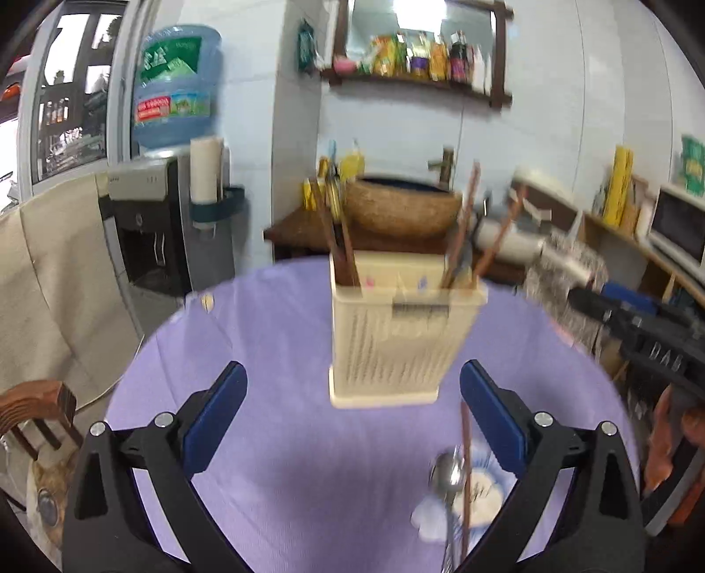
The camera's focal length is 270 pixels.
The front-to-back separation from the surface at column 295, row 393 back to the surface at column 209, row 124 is 35 cm.
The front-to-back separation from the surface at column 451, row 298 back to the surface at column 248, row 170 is 54 cm.
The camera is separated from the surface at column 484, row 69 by 69 cm.
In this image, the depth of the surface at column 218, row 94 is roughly 63 cm.
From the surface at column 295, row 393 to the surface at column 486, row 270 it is 61 cm.
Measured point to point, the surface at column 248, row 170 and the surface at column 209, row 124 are 21 cm apart.
